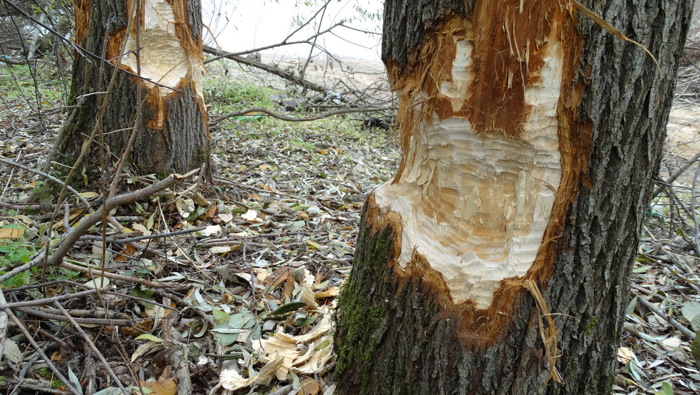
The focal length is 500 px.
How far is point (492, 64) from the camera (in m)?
0.747
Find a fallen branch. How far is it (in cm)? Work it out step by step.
Pixel: (297, 118)
Endpoints: (212, 117), (396, 107)
Span in the image = √((396 − 212)² + (117 − 107)²) = 184 px
Real span ≈ 82.2 cm
Depth = focal length × real span ÷ span in the image = 500 × 82.2 ÷ 184 = 223.4 cm
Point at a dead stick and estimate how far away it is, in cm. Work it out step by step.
Pixel: (667, 318)
Endpoints: (637, 296), (694, 338)
Span in the image = √((694 − 637)² + (338 − 296)²) = 71 px
Real span ≈ 15.5 cm
Depth = focal length × real span ÷ span in the image = 500 × 15.5 ÷ 71 = 109.2 cm
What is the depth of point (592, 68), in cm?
72.2
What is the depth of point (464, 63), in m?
0.766
